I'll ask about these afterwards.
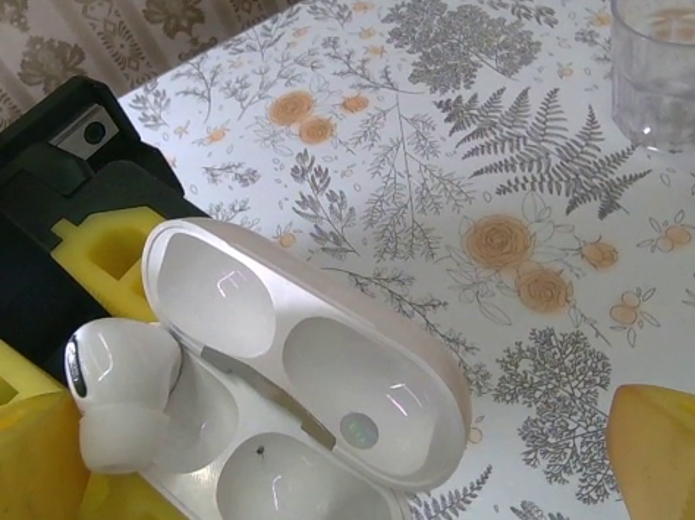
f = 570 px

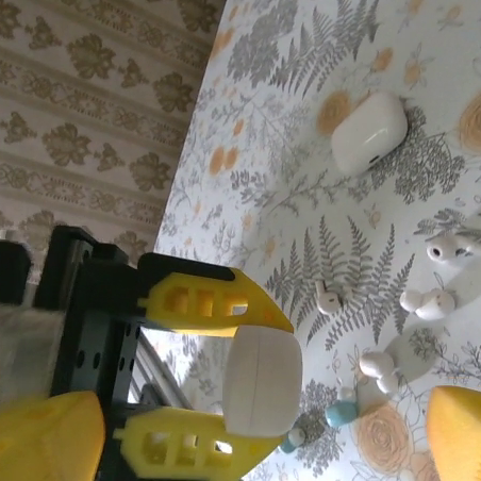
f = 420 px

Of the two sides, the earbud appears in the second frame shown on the right.
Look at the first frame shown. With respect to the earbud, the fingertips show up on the right side of the frame.
